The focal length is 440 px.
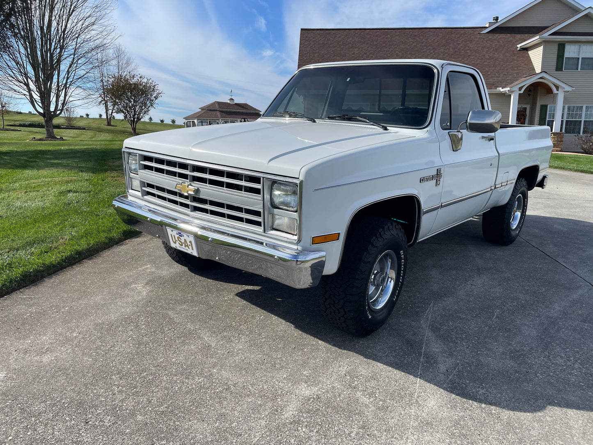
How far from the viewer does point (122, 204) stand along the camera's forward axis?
3.70 metres

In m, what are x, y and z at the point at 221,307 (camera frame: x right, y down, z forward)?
(-0.63, 0.72, 3.67)

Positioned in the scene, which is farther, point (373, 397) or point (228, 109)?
point (228, 109)

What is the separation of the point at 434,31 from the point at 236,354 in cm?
2516

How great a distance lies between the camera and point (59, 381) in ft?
8.72

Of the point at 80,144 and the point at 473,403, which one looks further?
the point at 80,144

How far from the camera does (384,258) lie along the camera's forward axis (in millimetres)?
3330

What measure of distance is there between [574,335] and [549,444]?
1.37m

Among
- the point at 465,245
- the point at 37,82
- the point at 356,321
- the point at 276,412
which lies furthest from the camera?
the point at 37,82

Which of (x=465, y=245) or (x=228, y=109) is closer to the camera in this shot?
(x=465, y=245)

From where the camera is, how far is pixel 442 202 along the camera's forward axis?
3781 mm

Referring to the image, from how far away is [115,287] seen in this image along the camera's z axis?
4066mm

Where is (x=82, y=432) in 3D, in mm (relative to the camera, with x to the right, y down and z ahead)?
(-1100, 1080, 2250)

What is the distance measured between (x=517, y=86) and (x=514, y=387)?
2169 cm

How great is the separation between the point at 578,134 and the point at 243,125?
23168mm

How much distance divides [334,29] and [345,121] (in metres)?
22.4

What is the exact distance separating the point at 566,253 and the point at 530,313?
2.11 meters

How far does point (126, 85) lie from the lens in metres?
35.4

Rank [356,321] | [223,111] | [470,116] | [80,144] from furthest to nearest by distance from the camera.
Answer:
[223,111], [80,144], [470,116], [356,321]

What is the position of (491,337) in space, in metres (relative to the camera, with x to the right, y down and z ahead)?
(1.46, 0.86, 3.28)

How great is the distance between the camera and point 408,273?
460 centimetres

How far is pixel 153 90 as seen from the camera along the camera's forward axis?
3709 centimetres

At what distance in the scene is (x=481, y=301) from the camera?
154 inches
